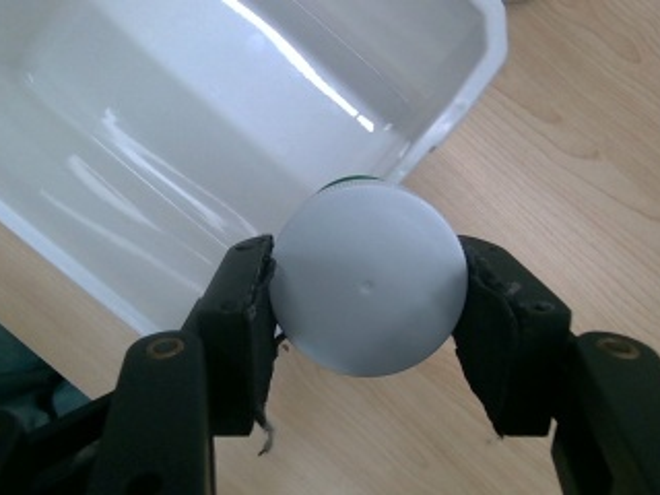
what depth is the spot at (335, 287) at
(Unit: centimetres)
8.8
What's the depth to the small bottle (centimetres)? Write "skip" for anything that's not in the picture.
8.7
